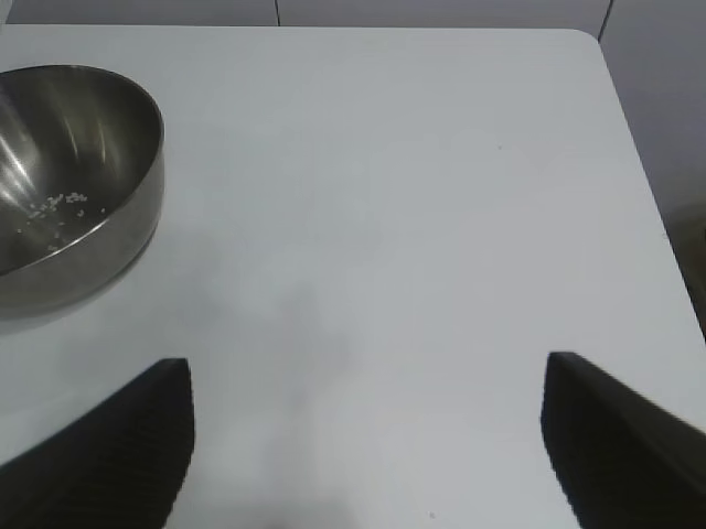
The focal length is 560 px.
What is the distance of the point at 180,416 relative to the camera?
11.3cm

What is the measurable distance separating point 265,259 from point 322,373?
0.109 metres

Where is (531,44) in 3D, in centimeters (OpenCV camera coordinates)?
(19.0, -22.6, 62.1)

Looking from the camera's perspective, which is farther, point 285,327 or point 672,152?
point 672,152

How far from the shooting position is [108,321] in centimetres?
40.0

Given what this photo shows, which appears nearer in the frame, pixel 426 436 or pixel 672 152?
pixel 426 436

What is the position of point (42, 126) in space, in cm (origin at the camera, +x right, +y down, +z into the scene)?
(-25.3, -10.2, 46.1)

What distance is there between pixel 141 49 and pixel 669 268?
55.9 centimetres

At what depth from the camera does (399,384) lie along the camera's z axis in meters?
0.369

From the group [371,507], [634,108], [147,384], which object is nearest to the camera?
[147,384]

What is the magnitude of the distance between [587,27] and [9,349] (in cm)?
69.3

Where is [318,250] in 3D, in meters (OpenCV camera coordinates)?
(-0.030, -0.001, 0.442)

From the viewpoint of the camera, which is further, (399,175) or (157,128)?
(399,175)

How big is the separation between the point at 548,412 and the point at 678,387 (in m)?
0.305

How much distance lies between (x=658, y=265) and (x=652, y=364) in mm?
89

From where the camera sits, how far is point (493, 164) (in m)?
0.501

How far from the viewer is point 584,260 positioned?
434 millimetres

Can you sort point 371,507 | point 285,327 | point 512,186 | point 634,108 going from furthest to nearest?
point 634,108 > point 512,186 > point 285,327 > point 371,507

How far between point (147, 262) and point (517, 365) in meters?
0.282

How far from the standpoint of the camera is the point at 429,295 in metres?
0.414

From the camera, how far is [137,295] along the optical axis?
0.415 metres

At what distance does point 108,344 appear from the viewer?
388mm

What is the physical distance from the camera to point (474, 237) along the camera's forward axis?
449mm
